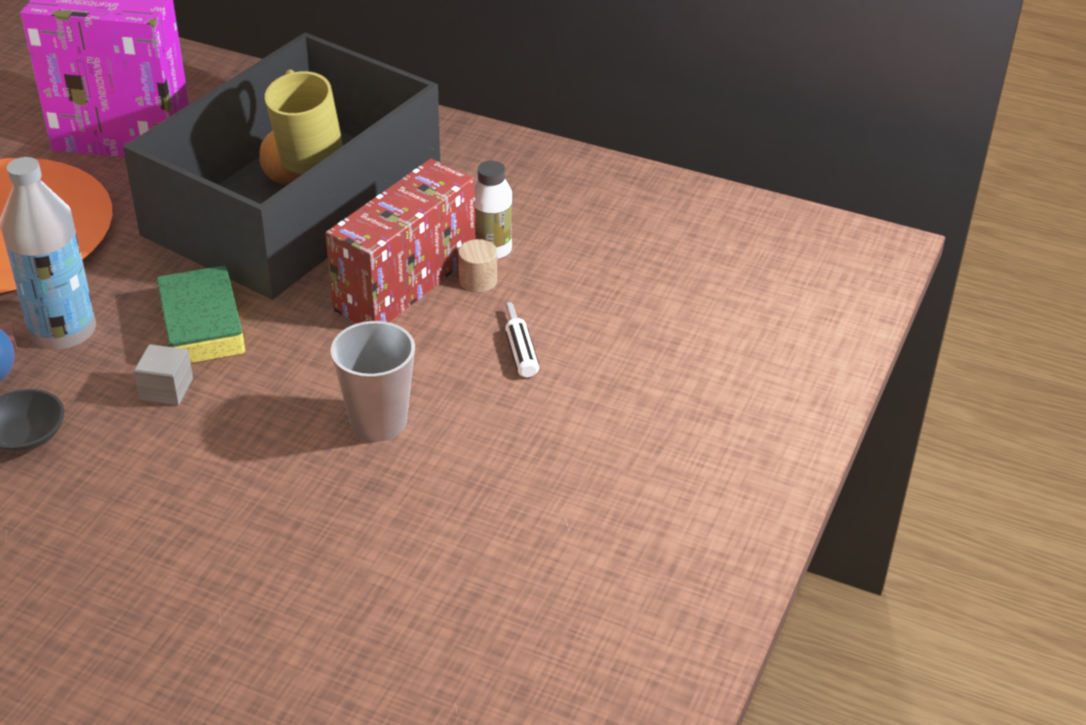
Note to self: check how much farther the box at <104, 70> is from the camera than the bowl at <29, 418>. (Unit: meters)
Answer: Something like 0.27 m.
Could you estimate how far the cylinder at <478, 266> is from the camera in meters?
Answer: Approximately 1.71 m.
From where the camera is, is the point at <85, 60> the more distant one compared to the point at <355, 708>?
Answer: yes
How far away does the point at <377, 193> sit from the point where this was shot in meters?
Answer: Approximately 1.81 m.
What distance separates the point at <657, 349> from the camera in meters?
Answer: That's 1.67 m.
Find the distance between the point at <68, 379> and the box at <104, 70>. (Unit: meters)
Answer: Around 0.42 m.
What's the range from the camera to the point at <375, 384> in meters?
Answer: Close to 1.49 m.
